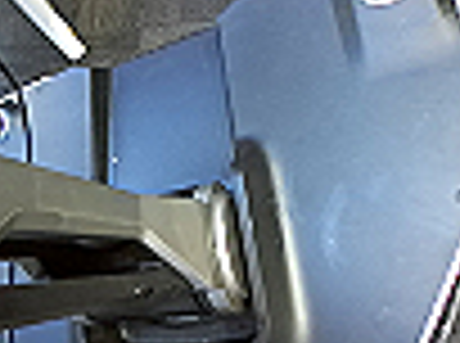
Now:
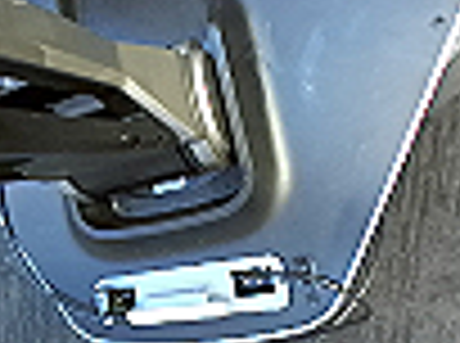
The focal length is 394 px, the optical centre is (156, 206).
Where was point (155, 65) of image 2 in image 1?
[177, 217]
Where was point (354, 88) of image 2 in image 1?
[377, 248]
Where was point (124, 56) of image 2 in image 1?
[145, 207]
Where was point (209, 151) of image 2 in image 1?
[223, 296]
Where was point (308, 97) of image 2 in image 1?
[330, 250]
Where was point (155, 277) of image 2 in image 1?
out of view
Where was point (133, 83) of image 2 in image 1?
[151, 234]
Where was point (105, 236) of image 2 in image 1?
out of view
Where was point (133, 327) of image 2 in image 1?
out of view
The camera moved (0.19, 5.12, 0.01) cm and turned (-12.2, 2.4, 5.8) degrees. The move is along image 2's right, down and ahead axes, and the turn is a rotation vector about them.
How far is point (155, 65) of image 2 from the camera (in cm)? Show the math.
Match in image 1: (177, 217)
Lens distortion: small
With the camera's turn undone = (177, 217) rotated by (12.2, -2.4, -5.8) degrees = (157, 131)
Parallax in y = 131 − 65 = 66 px
Pixels from centre = 131 − 206 = -75 px
Depth = (focal length × move down − pixels from centre × move ahead) ÷ parallax = (394 × 5.12 − (-75) × 0.01) ÷ 66 = (2017.28 − (-0.75)) ÷ 66 = 2018.03 ÷ 66 = 30.6 cm
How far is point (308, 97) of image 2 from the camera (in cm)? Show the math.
Match in image 1: (330, 250)
Lens distortion: small
With the camera's turn undone = (330, 250) rotated by (12.2, -2.4, -5.8) degrees = (310, 149)
Parallax in y = 149 − 97 = 52 px
Pixels from centre = 149 − 206 = -57 px
Depth = (focal length × move down − pixels from centre × move ahead) ÷ parallax = (394 × 5.12 − (-57) × 0.01) ÷ 52 = (2017.28 − (-0.57)) ÷ 52 = 2017.85 ÷ 52 = 38.8 cm
